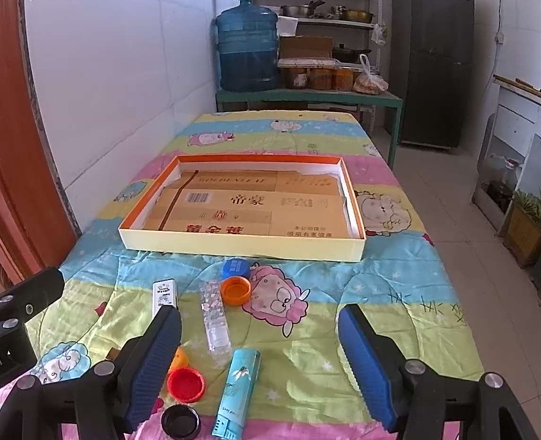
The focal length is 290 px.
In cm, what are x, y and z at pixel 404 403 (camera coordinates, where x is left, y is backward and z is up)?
(-3.7, -6.1, -4.9)

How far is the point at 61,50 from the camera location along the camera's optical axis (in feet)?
0.916

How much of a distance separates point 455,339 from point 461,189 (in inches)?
67.44

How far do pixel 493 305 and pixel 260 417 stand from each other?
1.087 metres

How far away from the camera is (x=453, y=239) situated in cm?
116.1

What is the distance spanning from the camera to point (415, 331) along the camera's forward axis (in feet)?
0.800

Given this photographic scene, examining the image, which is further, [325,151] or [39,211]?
[325,151]

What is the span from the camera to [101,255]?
340 mm

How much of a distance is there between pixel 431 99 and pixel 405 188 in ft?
3.089

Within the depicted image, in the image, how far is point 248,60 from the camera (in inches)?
44.00

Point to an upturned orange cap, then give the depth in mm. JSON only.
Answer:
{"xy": [235, 291], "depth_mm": 291}

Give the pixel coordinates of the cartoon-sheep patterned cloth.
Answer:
[388, 329]

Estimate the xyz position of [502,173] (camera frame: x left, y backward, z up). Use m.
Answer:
(-1.272, -1.194, 0.272)

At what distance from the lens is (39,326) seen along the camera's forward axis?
0.237 m

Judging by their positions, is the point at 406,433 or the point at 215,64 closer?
the point at 406,433

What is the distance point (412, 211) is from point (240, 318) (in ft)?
1.024

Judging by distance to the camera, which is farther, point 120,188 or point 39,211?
point 120,188

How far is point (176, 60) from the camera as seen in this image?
708 millimetres

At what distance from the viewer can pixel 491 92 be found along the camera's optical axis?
5.234 feet
